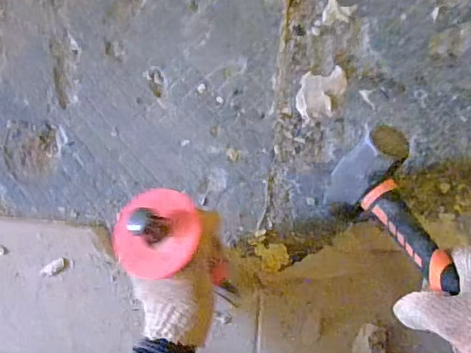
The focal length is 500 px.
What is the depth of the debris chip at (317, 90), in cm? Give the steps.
Endpoints: (312, 72), (312, 121)
True size ≈ 5.1 cm
Size in the image = 121 − 72 = 49 px
Distance = focal length × true size / size in the image = 500 × 5.1 / 49 = 52.0 cm
